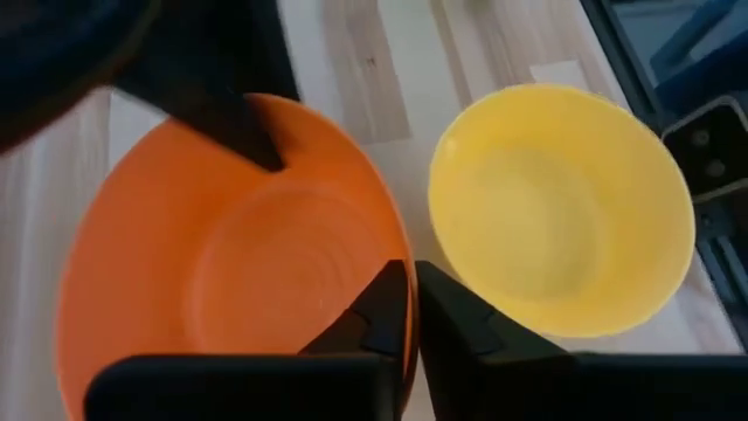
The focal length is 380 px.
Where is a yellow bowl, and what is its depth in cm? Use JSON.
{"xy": [559, 200], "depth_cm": 20.9}
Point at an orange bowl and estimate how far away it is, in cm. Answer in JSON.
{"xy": [227, 256], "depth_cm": 14.0}
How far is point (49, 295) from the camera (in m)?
0.195
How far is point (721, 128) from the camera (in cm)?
18.4
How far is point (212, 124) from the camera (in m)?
0.117
